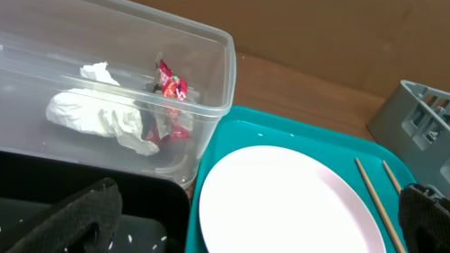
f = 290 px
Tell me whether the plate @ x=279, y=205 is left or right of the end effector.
right
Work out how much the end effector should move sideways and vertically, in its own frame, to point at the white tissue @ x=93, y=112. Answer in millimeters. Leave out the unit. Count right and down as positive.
[-161, 68]
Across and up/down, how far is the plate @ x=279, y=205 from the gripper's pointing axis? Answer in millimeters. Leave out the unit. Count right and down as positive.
[19, 165]
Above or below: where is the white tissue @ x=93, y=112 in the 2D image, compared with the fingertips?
above
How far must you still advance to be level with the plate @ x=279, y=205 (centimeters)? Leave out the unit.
14.8
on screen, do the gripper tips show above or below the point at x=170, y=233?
above
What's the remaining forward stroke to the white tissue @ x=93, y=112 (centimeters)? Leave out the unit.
17.1
